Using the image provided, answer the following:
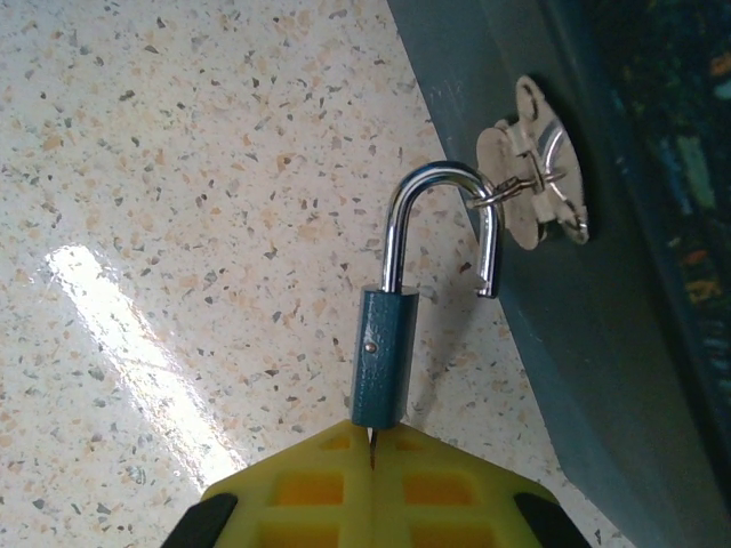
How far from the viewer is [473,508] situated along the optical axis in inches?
2.37

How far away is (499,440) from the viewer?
0.122 meters

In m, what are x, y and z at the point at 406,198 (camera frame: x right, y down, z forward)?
(0.007, -0.014, 0.076)

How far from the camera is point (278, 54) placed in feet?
0.399

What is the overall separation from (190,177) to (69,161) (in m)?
0.034

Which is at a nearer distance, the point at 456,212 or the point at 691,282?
the point at 691,282

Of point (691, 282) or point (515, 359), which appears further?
point (515, 359)

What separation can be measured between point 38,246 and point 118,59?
56 millimetres

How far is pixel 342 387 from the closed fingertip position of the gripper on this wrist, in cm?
3.1

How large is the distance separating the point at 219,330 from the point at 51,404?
0.051 meters

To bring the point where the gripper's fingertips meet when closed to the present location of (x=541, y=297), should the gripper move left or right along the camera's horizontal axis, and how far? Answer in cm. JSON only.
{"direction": "right", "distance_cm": 3.1}

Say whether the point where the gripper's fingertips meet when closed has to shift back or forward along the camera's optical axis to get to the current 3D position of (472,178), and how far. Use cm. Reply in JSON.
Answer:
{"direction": "back", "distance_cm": 1.9}

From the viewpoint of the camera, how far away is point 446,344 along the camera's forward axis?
122mm

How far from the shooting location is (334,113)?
0.122m

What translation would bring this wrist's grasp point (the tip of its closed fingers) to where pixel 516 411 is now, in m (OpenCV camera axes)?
(0.040, 0.002, 0.029)

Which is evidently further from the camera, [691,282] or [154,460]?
[154,460]

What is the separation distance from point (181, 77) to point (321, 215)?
2.14 inches

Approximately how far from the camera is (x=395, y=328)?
77 mm

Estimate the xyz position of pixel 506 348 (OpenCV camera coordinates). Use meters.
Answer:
(0.038, 0.019, 0.121)

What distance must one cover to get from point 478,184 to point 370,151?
54 millimetres

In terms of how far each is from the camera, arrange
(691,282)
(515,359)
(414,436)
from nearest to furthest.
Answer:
(691,282) < (414,436) < (515,359)

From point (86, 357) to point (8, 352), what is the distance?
0.071 feet

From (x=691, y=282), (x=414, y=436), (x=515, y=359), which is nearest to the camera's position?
(x=691, y=282)

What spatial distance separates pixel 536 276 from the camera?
82 millimetres

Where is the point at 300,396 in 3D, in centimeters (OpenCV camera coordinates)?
(-1.8, 3.2, 12.2)

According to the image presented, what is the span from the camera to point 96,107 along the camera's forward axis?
0.122 metres

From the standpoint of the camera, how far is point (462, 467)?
7.1 cm
